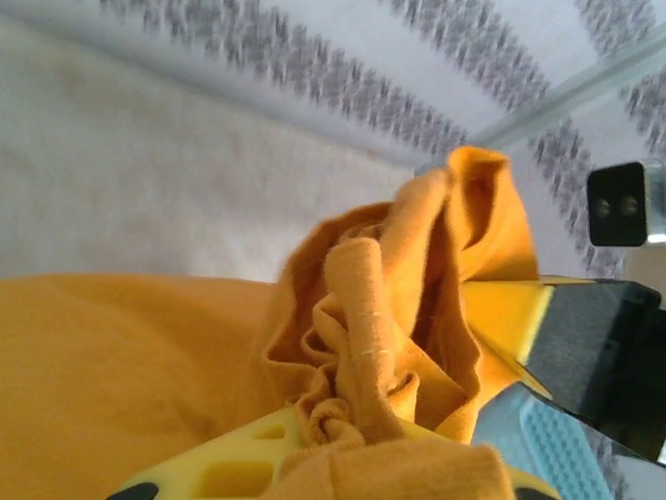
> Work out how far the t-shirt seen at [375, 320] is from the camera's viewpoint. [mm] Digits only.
86
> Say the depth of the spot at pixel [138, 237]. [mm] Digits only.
334
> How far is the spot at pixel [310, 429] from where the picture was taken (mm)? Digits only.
82
